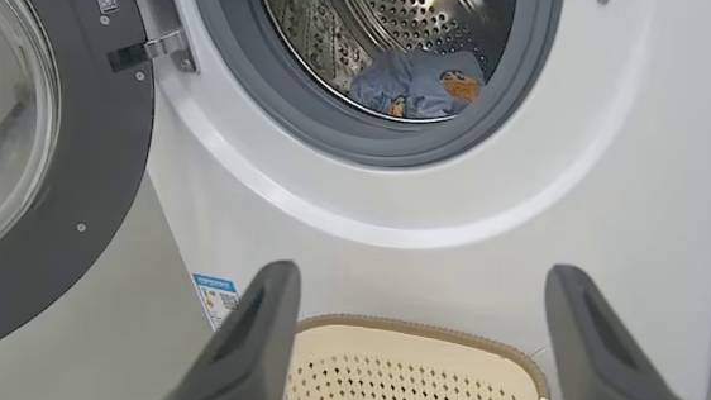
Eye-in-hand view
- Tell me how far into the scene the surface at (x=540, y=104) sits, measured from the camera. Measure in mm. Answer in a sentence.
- The camera is separated from the surface at (x=540, y=104) by 438 mm.
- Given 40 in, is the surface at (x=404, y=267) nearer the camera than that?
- Yes.
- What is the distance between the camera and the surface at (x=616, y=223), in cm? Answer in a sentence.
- The surface at (x=616, y=223) appears at a camera distance of 43.8 cm.
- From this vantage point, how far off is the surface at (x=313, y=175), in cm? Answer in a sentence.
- In this image, the depth of the surface at (x=313, y=175) is roughly 57.6 cm.
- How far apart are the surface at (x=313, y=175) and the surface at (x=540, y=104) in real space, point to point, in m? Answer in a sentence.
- A straight line from the surface at (x=313, y=175) to the surface at (x=540, y=104) would be 0.225 m long.
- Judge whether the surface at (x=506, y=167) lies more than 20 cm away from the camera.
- Yes.
